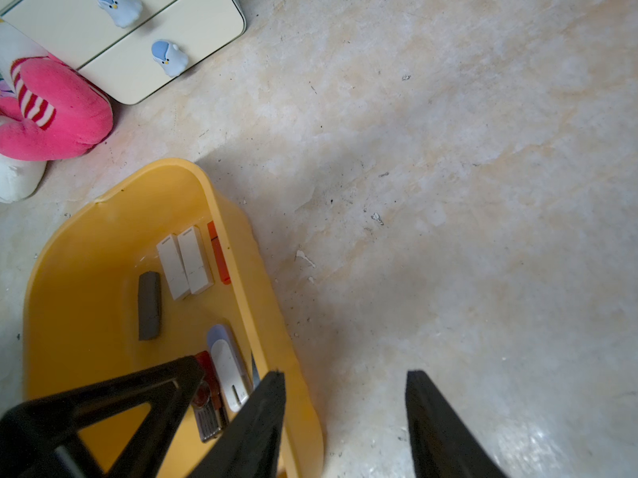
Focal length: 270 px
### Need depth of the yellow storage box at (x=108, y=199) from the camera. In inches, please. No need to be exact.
Along the camera's viewing axis, the yellow storage box at (x=108, y=199) is 9 inches out.

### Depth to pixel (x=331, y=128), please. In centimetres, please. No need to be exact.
Looking through the camera, pixel (x=331, y=128) is about 24 centimetres away.

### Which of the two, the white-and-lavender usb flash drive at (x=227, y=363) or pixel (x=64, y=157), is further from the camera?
Depth comparison of the white-and-lavender usb flash drive at (x=227, y=363) and pixel (x=64, y=157): the farther is pixel (x=64, y=157).

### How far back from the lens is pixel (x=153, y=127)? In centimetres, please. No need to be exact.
The camera sees pixel (x=153, y=127) at a depth of 32 centimetres.

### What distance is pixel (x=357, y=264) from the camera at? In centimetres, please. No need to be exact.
In camera coordinates, pixel (x=357, y=264) has a depth of 20 centimetres.

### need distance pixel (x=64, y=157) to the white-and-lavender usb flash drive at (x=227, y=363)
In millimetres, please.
Straight-line distance, pixel (x=64, y=157) to the white-and-lavender usb flash drive at (x=227, y=363): 314 millimetres.

